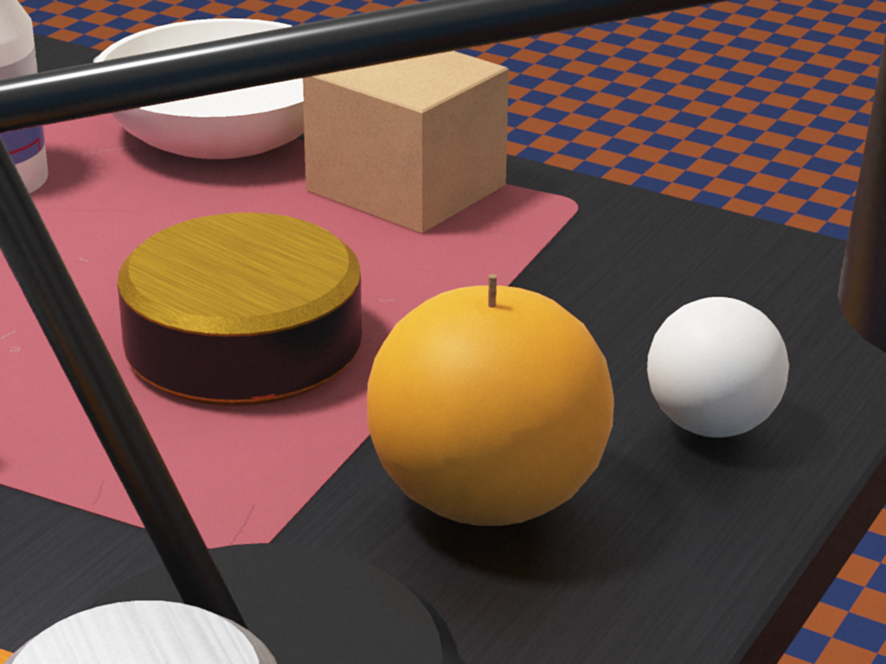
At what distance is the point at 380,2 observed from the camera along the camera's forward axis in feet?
9.218

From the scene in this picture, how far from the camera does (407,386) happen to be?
57.7 centimetres

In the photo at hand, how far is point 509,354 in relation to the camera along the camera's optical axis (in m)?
0.572

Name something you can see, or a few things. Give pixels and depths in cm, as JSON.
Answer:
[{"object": "ball", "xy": [717, 367], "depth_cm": 62.5}, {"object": "can", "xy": [240, 308], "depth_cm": 65.5}]

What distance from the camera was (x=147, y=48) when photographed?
87.3 centimetres

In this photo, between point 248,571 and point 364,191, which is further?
point 364,191

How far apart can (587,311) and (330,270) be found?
0.106m

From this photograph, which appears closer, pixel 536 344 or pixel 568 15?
pixel 568 15

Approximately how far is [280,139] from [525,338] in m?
0.271

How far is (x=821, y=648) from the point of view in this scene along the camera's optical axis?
1575 millimetres

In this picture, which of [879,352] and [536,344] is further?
[879,352]

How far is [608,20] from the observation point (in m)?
0.432

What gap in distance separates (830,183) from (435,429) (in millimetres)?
1808

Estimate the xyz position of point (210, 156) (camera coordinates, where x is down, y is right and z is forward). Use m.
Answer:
(-0.074, -0.097, 0.818)

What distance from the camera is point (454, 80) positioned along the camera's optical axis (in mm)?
775

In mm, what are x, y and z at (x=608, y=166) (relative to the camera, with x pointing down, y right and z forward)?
(-199, 199, 2345)

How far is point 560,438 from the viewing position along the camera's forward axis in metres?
0.574

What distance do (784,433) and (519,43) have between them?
6.782ft
